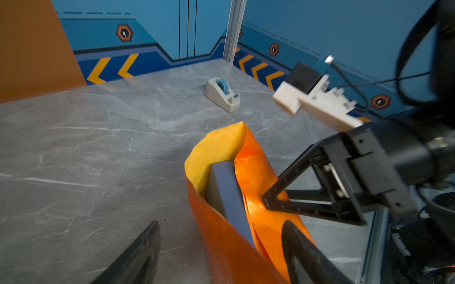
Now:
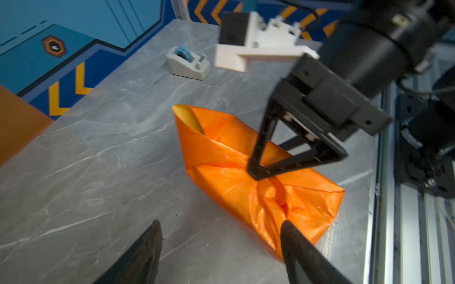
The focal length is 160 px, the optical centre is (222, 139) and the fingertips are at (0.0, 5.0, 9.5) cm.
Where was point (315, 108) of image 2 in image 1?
[356, 171]
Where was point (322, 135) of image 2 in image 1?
[352, 196]
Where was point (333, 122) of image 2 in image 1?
[367, 190]
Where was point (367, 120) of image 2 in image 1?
[398, 202]
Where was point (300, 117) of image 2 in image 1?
[340, 173]
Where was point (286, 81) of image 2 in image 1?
[340, 139]
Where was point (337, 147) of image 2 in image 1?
[361, 213]
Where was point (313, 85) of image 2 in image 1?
[362, 153]
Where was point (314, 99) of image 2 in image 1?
[358, 164]
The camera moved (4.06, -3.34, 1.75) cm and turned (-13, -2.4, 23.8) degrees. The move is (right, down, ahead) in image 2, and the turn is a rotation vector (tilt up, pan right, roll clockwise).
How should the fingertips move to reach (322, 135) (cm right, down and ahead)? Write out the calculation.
Same point in image 1: (352, 196)
Lens distortion: small, but non-square pixels can throw off triangulation
Depth ≈ 10.6 cm
Right of the camera = (x - centre x) * depth / focal length = (322 - 222) * 10.6 / 160 = 6.6 cm
Down from the camera = (y - centre y) * depth / focal length = (135 - 139) * 10.6 / 160 = -0.3 cm
Offset = (right, down, depth) - fingertips = (6.6, -0.3, 10.6) - (0.0, 5.0, 9.5) = (6.6, -5.3, 1.1) cm
Is that point where the fingertips would close? no
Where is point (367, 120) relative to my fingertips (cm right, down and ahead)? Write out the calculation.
Same point in image 1: (398, 202)
Lens distortion: small, but non-square pixels can throw off triangulation
Depth ≈ 9.3 cm
Right of the camera = (x - centre x) * depth / focal length = (367 - 222) * 9.3 / 160 = 8.4 cm
Down from the camera = (y - centre y) * depth / focal length = (120 - 139) * 9.3 / 160 = -1.1 cm
Offset = (right, down, depth) - fingertips = (8.4, -1.1, 9.3) - (0.0, 5.0, 9.5) = (8.4, -6.1, -0.2) cm
Is that point where the fingertips would close? no
